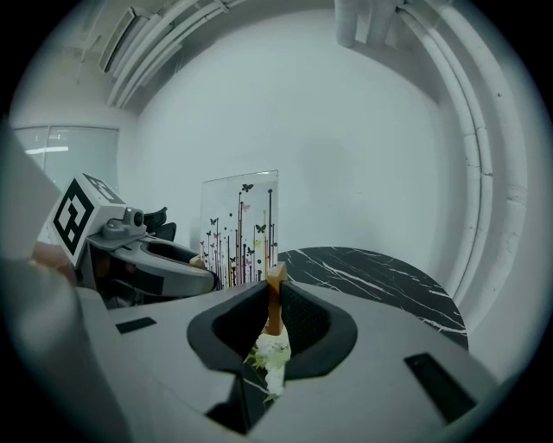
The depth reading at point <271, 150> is 68 cm.
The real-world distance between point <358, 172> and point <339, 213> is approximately 22 cm.
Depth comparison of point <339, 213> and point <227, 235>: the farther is point <339, 213>.
